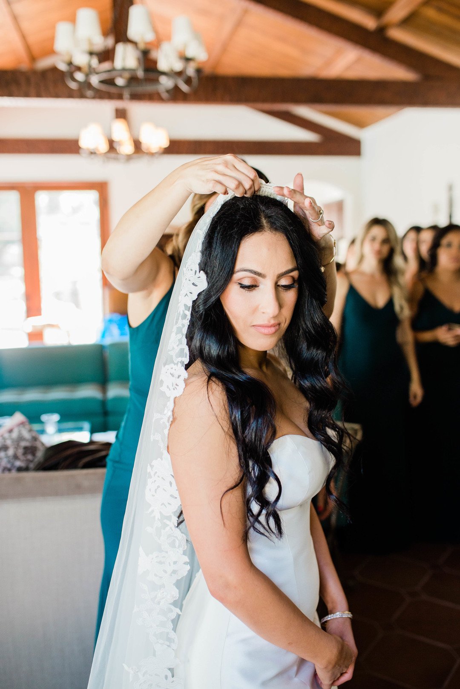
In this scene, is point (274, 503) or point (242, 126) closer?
point (274, 503)

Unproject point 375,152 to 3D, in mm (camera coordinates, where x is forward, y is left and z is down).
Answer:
(8445, -2147, -2823)

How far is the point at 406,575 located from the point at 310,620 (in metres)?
2.06

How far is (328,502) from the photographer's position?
7.66ft

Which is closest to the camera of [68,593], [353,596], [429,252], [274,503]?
[274,503]

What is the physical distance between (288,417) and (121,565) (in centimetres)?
47

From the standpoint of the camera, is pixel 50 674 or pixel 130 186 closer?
pixel 50 674

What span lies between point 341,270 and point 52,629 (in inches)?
95.9

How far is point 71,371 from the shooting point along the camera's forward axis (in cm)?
507

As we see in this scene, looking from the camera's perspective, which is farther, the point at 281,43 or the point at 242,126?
the point at 242,126

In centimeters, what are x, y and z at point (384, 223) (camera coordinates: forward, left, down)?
(304, -82, -64)

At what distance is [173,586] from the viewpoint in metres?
1.13

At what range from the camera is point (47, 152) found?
8.66 metres

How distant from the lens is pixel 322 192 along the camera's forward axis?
9.87 m

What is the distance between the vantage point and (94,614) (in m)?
1.92

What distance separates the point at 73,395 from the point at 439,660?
3.36m

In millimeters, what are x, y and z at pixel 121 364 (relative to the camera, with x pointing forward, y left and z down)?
(5082, 960, 175)

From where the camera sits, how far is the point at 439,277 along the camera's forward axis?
129 inches

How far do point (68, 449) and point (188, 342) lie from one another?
1151mm

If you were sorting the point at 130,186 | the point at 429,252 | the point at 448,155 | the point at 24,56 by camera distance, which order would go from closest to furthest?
1. the point at 429,252
2. the point at 448,155
3. the point at 24,56
4. the point at 130,186

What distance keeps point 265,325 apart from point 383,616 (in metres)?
2.06

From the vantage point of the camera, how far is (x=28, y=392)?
4.83m

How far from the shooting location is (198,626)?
1.16 m
